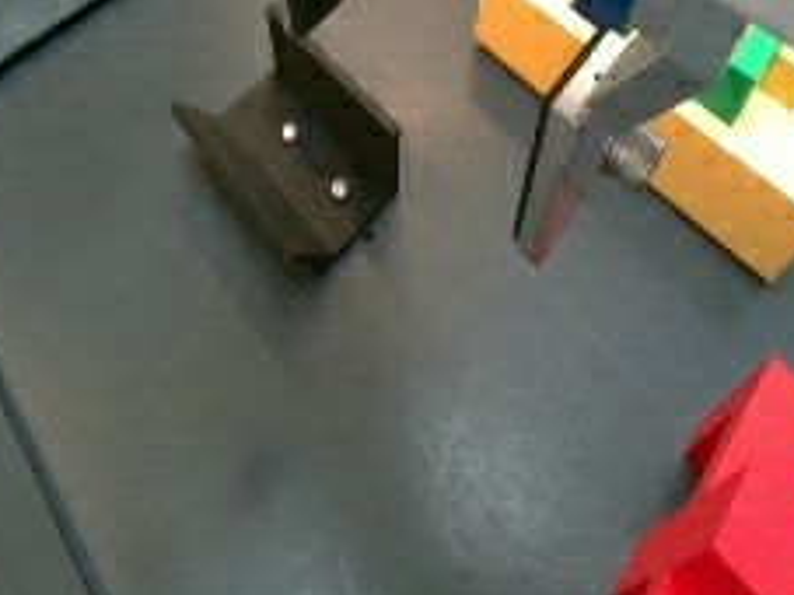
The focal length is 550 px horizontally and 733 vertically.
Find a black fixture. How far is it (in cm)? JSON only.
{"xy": [292, 152], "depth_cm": 36.7}
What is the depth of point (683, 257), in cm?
33.9
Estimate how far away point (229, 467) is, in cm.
28.7
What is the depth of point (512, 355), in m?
0.31
